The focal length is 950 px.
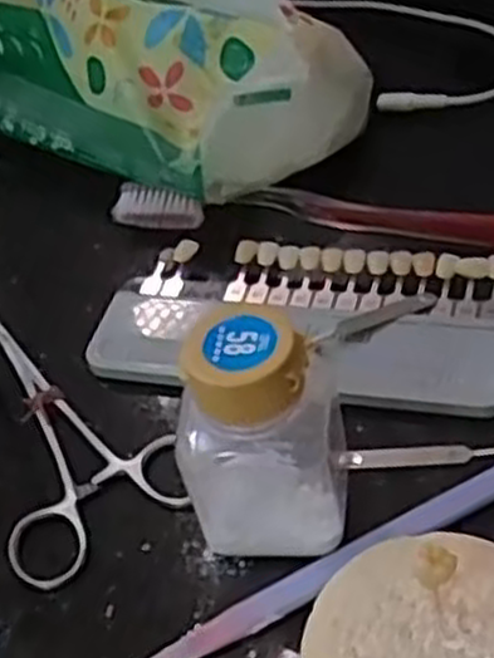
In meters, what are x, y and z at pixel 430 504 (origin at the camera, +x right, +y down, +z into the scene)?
(0.054, 0.051, 0.274)

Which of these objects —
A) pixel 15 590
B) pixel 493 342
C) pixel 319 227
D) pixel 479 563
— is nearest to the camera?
pixel 479 563

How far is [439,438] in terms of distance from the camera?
0.29 m

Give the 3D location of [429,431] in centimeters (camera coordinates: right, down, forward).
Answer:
(5.7, 3.2, 29.5)

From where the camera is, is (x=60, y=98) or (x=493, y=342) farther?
(x=60, y=98)

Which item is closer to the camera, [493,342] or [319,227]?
[493,342]

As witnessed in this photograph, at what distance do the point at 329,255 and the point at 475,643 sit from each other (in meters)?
0.16

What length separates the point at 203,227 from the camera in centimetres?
39.0

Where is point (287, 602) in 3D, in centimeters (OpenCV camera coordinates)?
(1.1, 7.6, 26.0)

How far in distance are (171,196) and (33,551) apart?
0.16 meters

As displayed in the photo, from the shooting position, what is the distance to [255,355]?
0.23m

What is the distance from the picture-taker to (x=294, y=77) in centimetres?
37.8

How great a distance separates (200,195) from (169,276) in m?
0.04

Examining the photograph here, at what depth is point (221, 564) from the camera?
27.4 centimetres

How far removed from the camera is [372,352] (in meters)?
0.32

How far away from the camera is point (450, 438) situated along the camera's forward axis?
0.956 feet

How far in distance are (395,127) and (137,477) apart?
0.776 ft

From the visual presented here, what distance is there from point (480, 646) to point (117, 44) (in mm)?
271

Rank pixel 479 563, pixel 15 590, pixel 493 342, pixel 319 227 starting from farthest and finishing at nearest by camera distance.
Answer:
pixel 319 227 > pixel 493 342 > pixel 15 590 > pixel 479 563

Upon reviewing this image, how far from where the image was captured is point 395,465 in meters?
0.29

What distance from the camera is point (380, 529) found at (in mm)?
271
